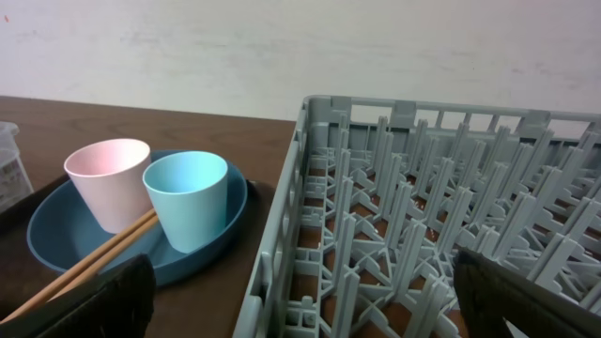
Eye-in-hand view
Compared with the jaws, the chopstick near (78, 275) is off to the left.
In this image, the pink cup near (92, 162) sits on the gripper's left.
The TCP must translate sideways to align with the light-blue cup near (186, 176), by 12 centimetres left.
The straight-line distance between the gripper tips and the plate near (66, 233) is 31 centimetres.
The distance between the lens and the pink cup near (92, 162) is 31 centimetres.
The forward distance from the fingertips along the gripper's axis to the light-blue cup near (186, 176) is 21 centimetres.
